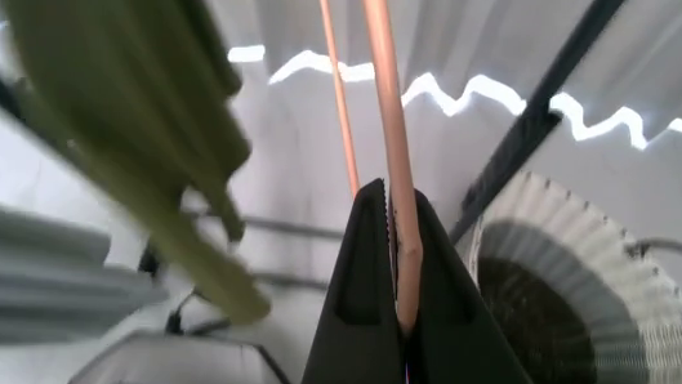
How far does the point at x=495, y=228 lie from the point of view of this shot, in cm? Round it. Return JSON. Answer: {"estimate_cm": 89}
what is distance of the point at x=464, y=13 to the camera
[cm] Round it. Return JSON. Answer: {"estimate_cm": 108}
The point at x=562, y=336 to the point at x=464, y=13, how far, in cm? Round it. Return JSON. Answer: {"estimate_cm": 84}
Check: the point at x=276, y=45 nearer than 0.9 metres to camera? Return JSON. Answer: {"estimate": false}
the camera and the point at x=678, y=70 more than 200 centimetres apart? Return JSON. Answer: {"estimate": false}
